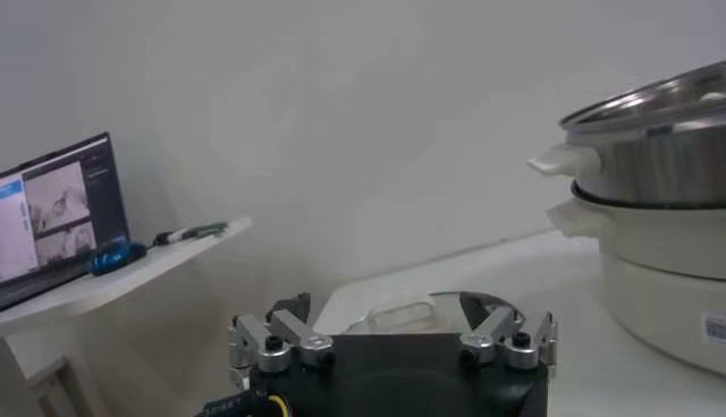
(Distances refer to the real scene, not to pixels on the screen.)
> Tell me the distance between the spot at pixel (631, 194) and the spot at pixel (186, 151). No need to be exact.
79 centimeters
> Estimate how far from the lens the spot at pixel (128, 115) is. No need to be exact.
80 centimeters
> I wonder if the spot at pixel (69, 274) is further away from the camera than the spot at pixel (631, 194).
Yes
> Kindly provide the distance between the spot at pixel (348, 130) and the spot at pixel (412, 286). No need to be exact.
32 centimeters
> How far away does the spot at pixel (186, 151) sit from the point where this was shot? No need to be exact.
80 centimeters
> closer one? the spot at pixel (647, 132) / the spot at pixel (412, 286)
The spot at pixel (647, 132)
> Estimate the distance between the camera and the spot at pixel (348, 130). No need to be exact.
73 centimeters
